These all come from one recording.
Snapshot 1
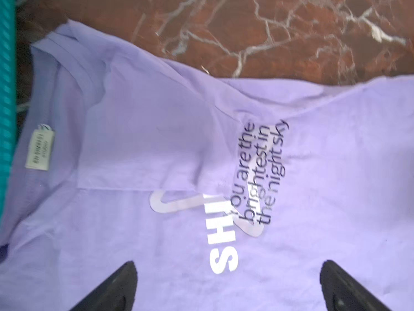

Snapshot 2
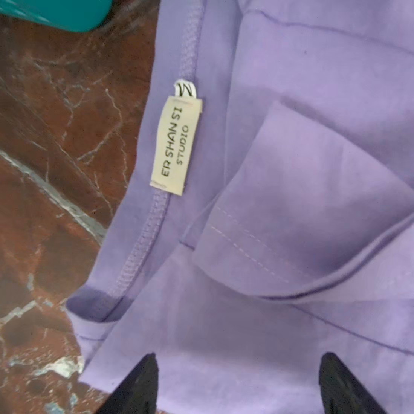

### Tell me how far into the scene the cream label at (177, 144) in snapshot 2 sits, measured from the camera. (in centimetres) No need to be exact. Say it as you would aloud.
eleven centimetres

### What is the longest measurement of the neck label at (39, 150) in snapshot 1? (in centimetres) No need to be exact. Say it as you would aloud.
five centimetres

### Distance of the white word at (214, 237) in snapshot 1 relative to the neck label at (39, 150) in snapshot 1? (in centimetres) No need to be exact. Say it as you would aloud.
twenty-one centimetres

